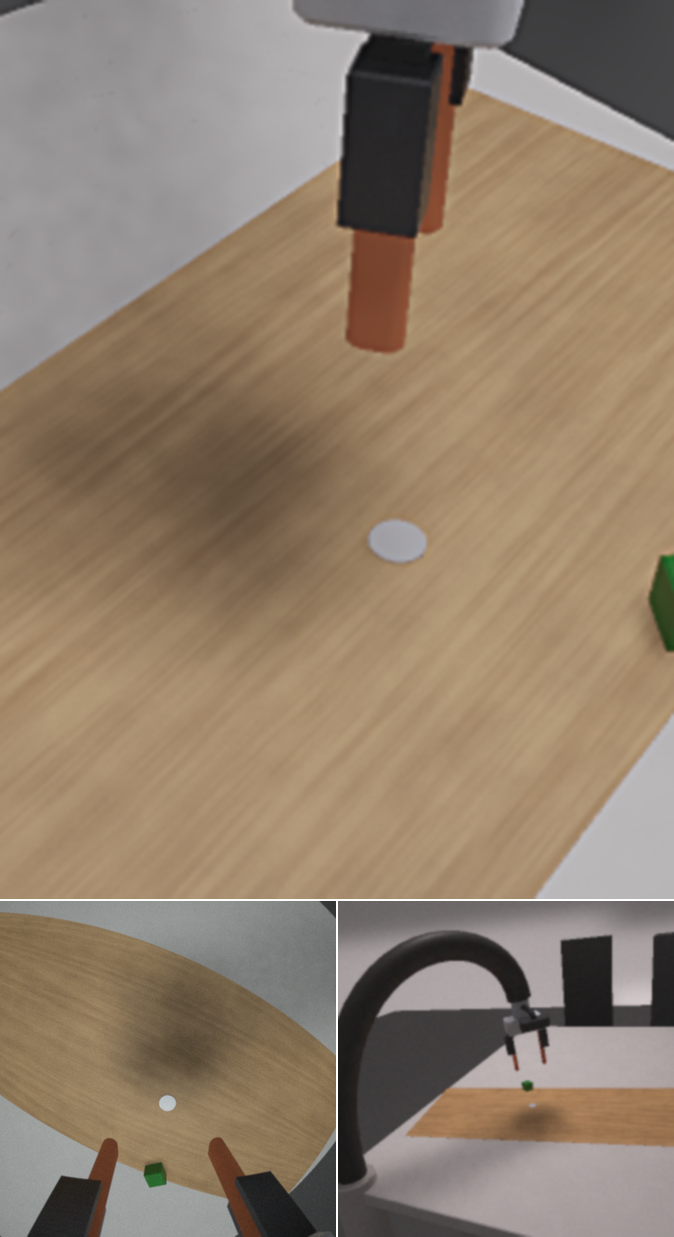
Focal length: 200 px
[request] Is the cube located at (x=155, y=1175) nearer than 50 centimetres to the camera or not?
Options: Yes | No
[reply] Yes
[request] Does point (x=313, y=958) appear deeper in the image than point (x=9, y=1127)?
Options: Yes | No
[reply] No
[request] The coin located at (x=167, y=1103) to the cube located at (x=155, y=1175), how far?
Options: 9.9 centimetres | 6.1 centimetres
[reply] 9.9 centimetres
